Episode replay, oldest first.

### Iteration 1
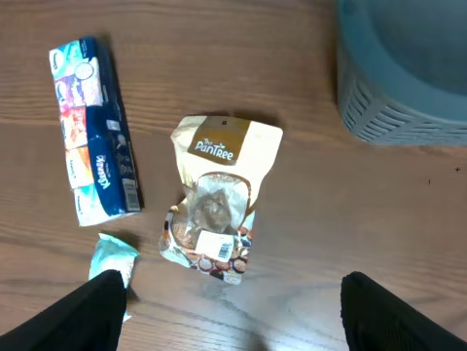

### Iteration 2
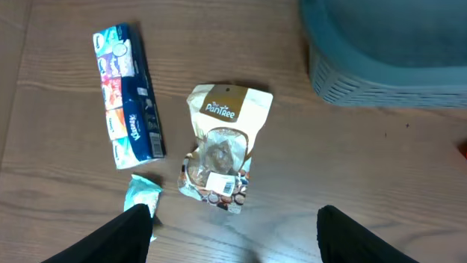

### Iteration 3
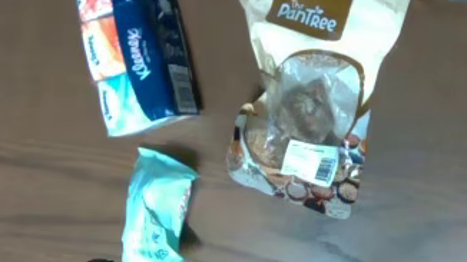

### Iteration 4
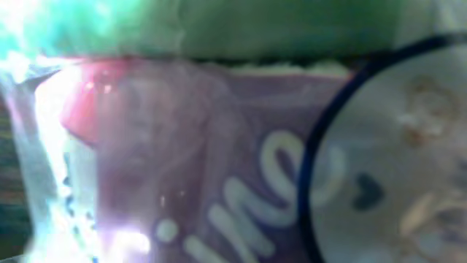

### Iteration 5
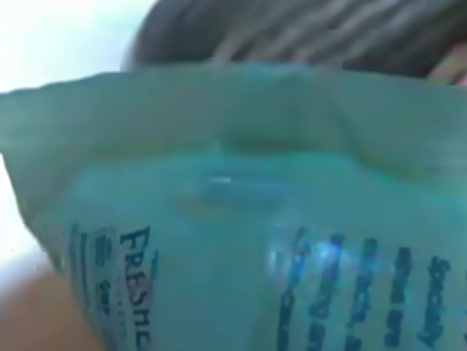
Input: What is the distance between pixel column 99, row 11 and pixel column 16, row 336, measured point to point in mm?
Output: 382 millimeters
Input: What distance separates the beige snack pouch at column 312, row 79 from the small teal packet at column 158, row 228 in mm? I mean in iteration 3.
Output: 200 millimeters
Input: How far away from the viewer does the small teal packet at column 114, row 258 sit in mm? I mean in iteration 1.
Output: 424 millimeters
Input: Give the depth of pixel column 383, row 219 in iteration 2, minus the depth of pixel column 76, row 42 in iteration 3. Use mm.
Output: -124 millimeters
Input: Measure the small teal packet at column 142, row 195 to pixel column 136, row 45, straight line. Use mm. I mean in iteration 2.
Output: 287 millimeters
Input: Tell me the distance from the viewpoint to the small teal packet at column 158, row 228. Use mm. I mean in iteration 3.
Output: 455 millimeters
